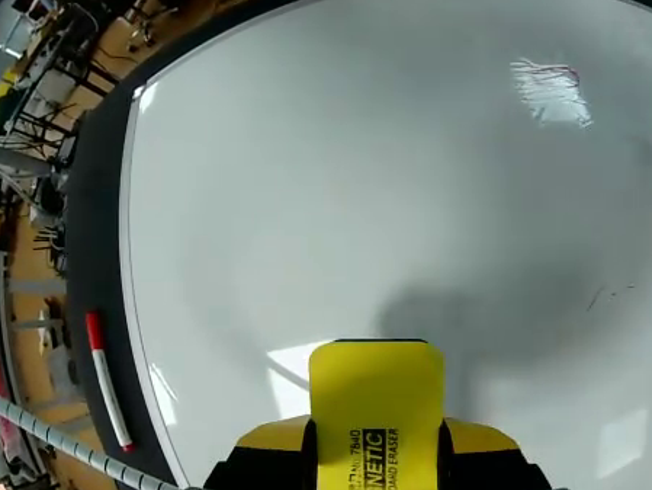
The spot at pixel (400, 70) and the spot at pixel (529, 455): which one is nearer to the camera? spot at pixel (529, 455)
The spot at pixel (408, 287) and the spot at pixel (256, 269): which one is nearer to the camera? spot at pixel (408, 287)
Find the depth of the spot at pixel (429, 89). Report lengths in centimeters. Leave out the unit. 17.8
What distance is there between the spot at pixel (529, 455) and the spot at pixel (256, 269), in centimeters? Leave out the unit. 21.2
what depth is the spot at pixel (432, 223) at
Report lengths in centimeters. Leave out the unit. 16.4
